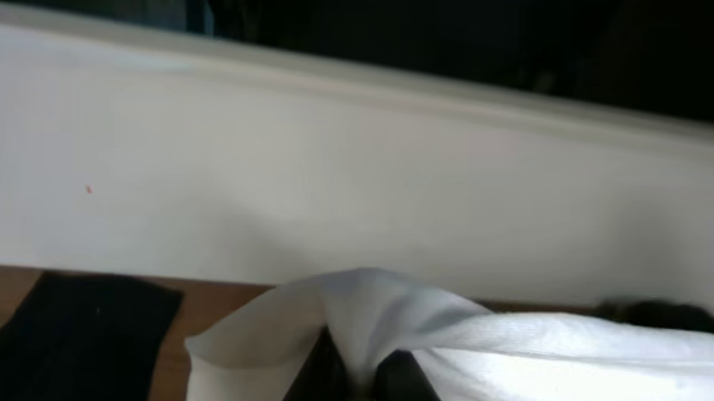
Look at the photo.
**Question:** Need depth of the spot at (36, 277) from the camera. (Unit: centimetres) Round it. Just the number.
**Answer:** 61

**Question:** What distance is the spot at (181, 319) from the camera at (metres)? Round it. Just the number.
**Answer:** 0.61

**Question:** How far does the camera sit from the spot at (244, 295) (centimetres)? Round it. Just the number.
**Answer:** 66

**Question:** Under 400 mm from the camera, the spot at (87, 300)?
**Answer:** no

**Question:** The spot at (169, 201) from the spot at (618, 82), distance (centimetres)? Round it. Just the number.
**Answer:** 65

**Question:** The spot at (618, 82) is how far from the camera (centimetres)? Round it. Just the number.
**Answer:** 57

